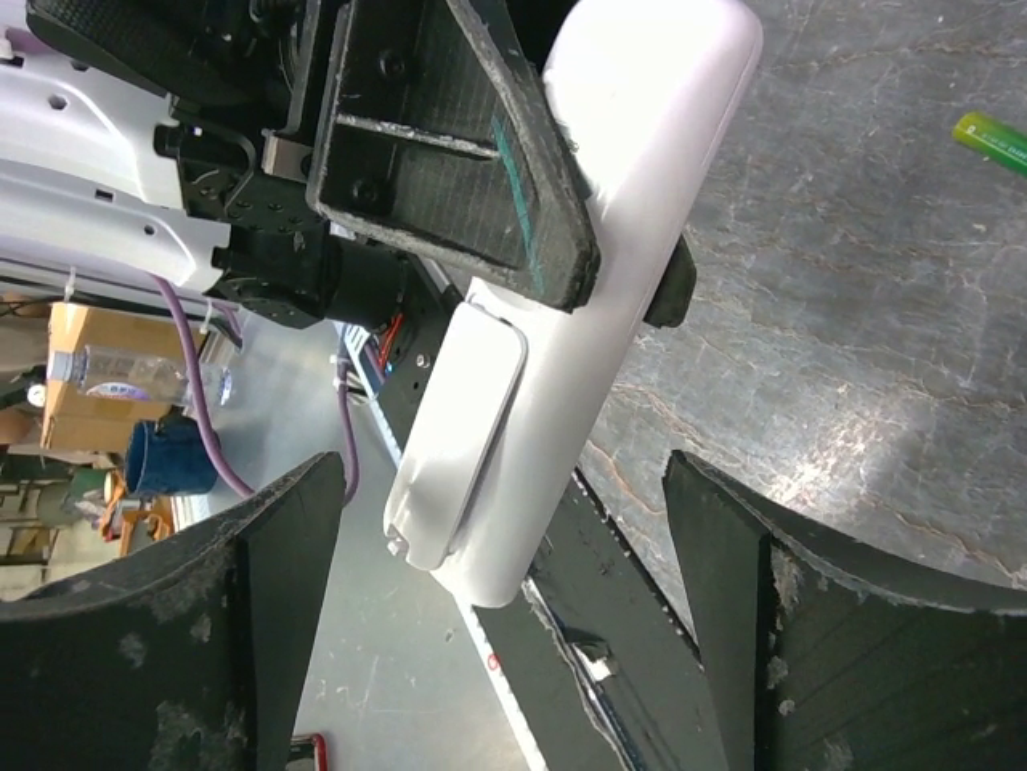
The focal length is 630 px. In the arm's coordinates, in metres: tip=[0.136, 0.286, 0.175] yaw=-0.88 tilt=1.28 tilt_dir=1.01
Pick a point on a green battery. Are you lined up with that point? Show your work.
Green battery: at (979, 129)
Where the gripper would land if lowered straight down: (501, 463)
Offset right in the image ≈ 0.087 m
Offset up in the image ≈ 0.120 m
Image right, in the arm's axes = (cos(yaw), sin(yaw)) = (cos(-0.88), sin(-0.88)) = (0.637, -0.771)
Image up, in the arm's axes = (-sin(yaw), cos(yaw)) = (0.771, 0.637)
Move = offset right × image right + offset up × image up = 0.087 × (0.637, -0.771) + 0.120 × (0.771, 0.637) = (0.148, 0.009) m
Goal = tip + move = (0.136, 0.286) + (0.148, 0.009) = (0.284, 0.295) m
Distance to move = √(0.148² + 0.009²) = 0.148 m
Lined up (within 0.02 m)? 0.148 ≥ 0.02, so no
